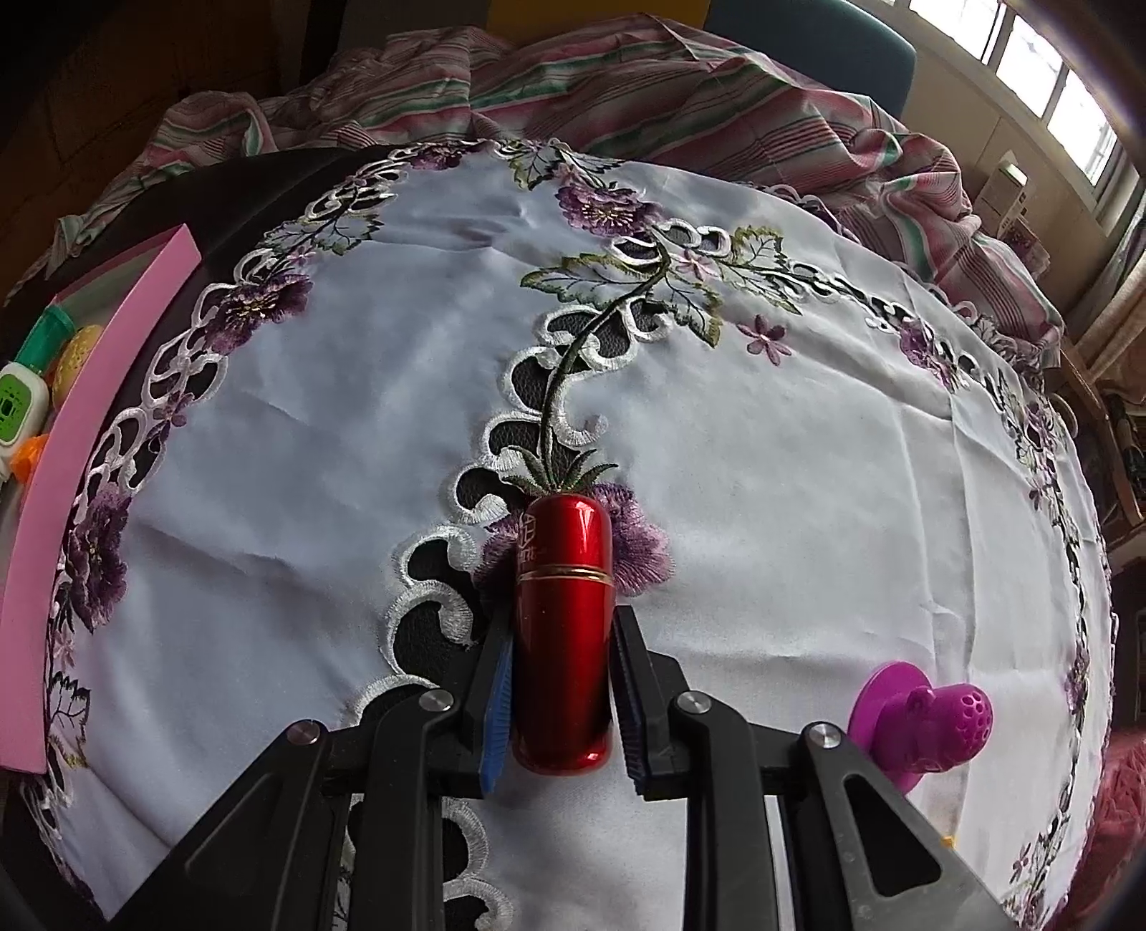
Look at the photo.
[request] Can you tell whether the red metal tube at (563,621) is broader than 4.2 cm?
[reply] no
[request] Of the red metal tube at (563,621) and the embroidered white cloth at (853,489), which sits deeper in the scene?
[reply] the embroidered white cloth
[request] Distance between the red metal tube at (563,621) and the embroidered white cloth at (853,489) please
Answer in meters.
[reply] ~0.139 m
